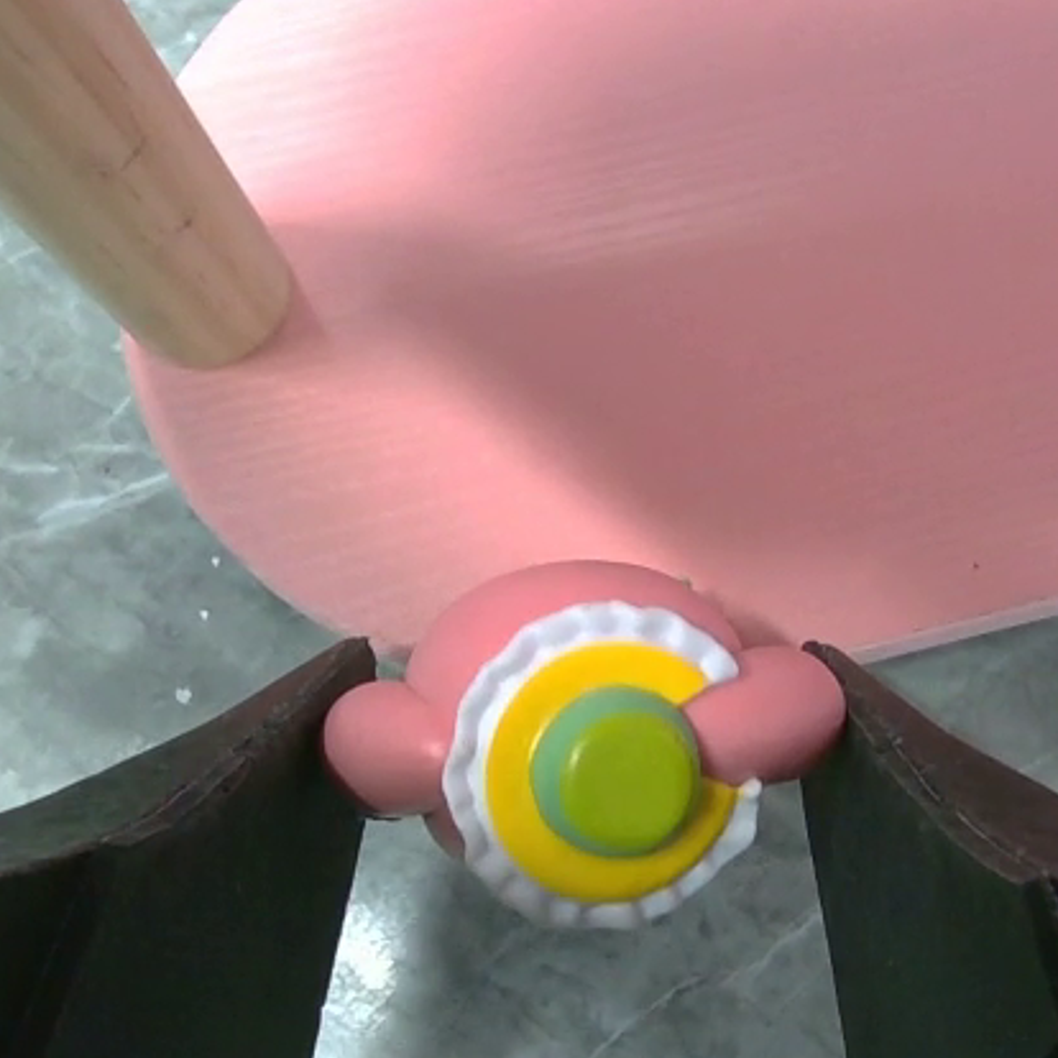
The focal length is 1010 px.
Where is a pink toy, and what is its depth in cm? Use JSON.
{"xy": [586, 729], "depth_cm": 9.4}
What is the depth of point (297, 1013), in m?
0.112
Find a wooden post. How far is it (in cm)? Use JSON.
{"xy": [1, 39], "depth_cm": 10.9}
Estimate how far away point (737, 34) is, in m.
0.193
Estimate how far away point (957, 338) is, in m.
0.172
